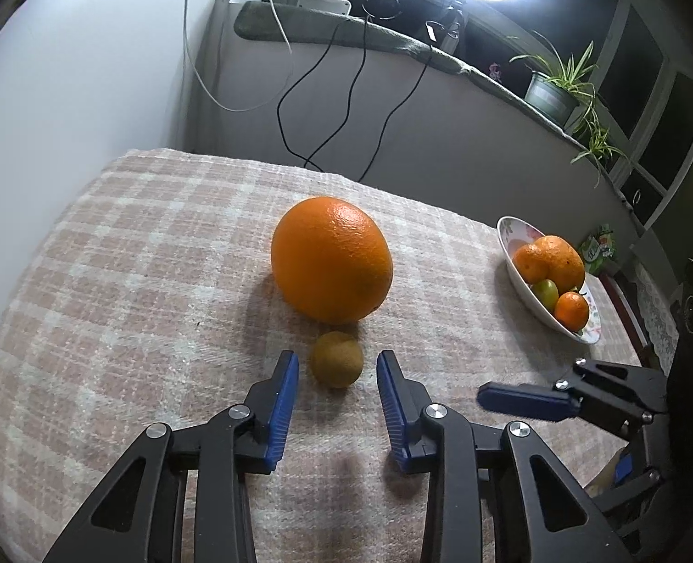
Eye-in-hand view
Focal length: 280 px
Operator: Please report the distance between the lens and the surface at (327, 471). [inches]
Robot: 4.3in or so.
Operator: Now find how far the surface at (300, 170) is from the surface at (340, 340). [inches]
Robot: They're about 7.9in apart.
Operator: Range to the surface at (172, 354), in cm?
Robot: Somewhere near 12.0cm.
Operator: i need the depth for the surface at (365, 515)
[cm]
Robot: Close to 9.7cm.
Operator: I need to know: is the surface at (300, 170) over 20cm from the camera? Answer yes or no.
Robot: Yes
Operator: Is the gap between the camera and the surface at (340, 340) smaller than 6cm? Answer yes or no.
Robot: No
